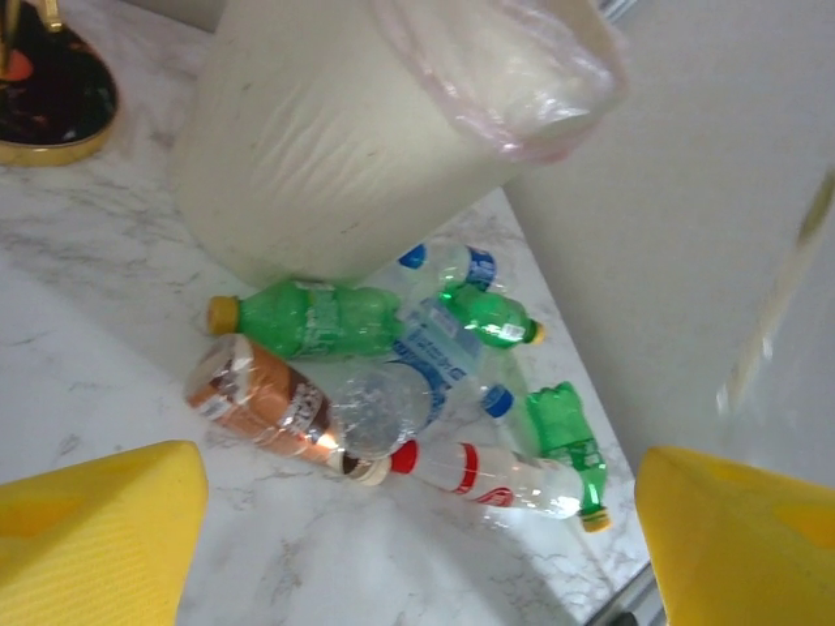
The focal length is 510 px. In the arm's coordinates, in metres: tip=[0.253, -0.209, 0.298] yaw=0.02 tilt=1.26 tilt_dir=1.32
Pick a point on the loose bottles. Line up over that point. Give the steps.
Loose bottles: at (392, 378)
Spot straight below the gripper: (82, 608)
Offset right in the picture ~ 0.125 m
Offset up in the picture ~ 0.144 m
Picture right, in the arm's axes = (cos(yaw), sin(yaw)) = (cos(0.02), sin(0.02)) = (1.000, 0.020)
Picture up, in the arm's axes = (-sin(yaw), cos(yaw)) = (-0.020, 1.000)
Move = offset right * picture right + offset up * picture up = 0.125 * (1.000, 0.020) + 0.144 * (-0.020, 1.000) = (0.122, 0.146) m
Goal = tip + move = (0.253, -0.209) + (0.122, 0.146) = (0.375, -0.063) m
Distance to move = sqrt(0.122**2 + 0.146**2) = 0.190 m
Lined up already (within 0.02 m)? 0.190 >= 0.02, so no
